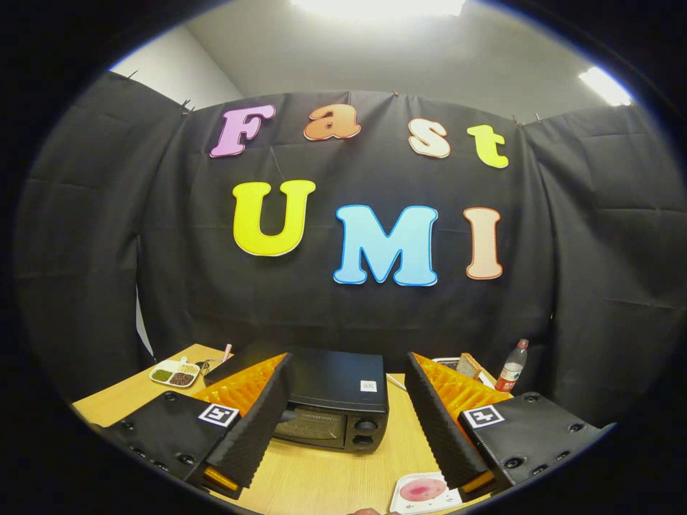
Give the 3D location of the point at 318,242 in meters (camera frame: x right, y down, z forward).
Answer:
(-0.082, -0.054, 0.735)

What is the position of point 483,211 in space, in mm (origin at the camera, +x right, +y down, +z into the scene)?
(491, -191, 691)

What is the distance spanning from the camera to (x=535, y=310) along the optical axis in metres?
0.63

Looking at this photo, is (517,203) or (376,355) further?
(517,203)

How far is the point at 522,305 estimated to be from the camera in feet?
2.12

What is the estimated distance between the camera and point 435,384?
9.1 cm

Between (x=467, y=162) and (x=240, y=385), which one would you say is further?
(x=467, y=162)

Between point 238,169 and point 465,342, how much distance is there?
1124mm

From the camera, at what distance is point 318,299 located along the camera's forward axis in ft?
2.39

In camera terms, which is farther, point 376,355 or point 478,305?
point 478,305

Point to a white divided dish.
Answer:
(174,373)

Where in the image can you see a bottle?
[512,365]

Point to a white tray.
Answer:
(423,493)

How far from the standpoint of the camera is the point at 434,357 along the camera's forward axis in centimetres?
69.1

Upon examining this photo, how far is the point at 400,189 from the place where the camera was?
72.2 cm

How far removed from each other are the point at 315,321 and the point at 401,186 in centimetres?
58.7

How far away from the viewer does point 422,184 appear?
71.7cm

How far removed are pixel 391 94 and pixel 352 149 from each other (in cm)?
41.4

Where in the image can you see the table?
[322,480]

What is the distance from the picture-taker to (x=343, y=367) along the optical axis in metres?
0.40

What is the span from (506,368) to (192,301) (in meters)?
1.06
